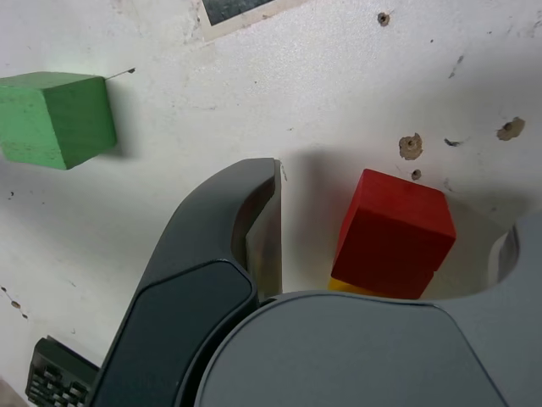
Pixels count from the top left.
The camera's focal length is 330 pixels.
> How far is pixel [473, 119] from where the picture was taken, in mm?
140
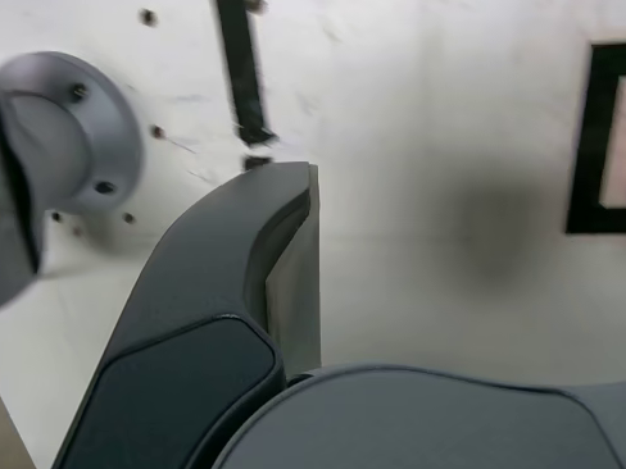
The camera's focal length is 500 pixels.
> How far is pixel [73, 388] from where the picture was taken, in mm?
444
